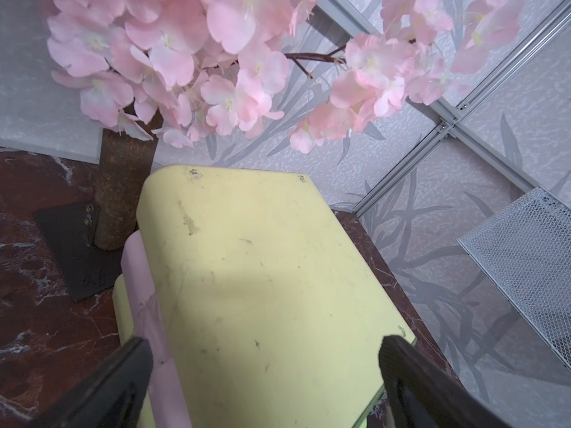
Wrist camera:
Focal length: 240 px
What's the extra depth of the spot at (17,101) beyond the spot at (291,195)?
86 millimeters
What's the extra depth of the spot at (418,32) beyond the spot at (173,275)?
52 millimeters
What's the extra depth of the spot at (334,219) beyond the spot at (261,178)?
39 millimeters
